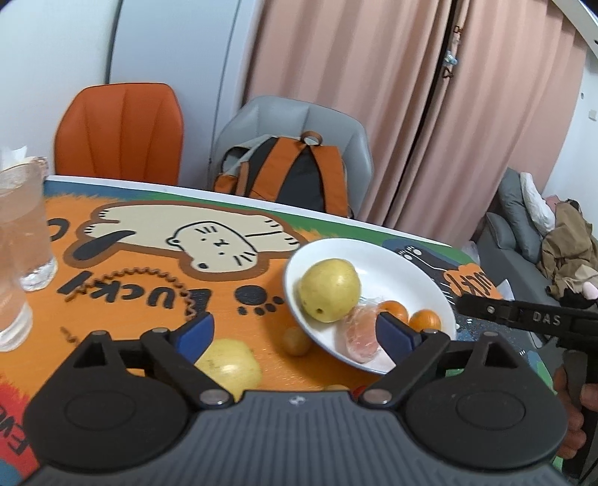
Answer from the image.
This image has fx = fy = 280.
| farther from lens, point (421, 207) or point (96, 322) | point (421, 207) |
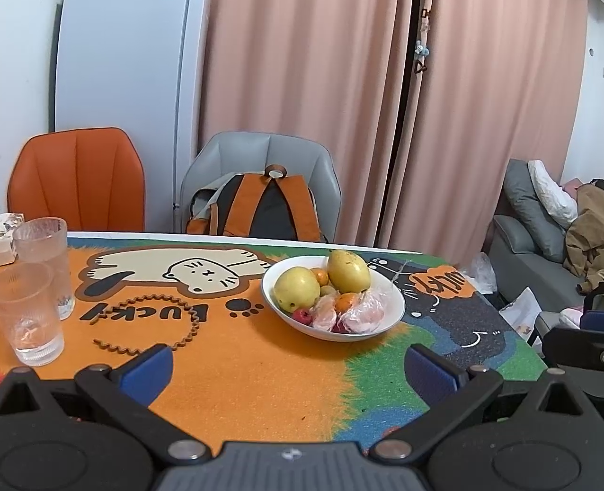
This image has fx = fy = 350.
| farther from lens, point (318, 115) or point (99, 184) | point (318, 115) |
